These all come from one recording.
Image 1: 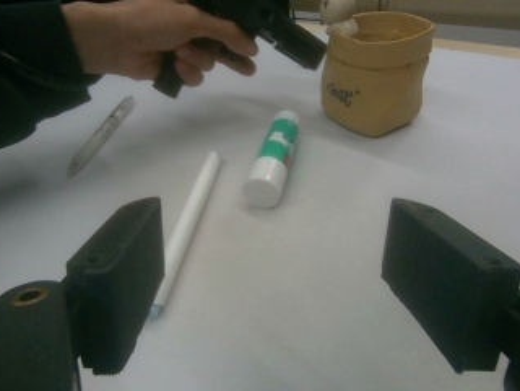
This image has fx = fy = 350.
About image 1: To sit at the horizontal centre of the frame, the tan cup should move left.
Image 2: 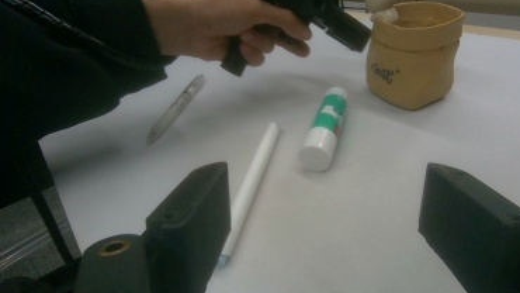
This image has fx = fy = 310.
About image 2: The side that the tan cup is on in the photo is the right.
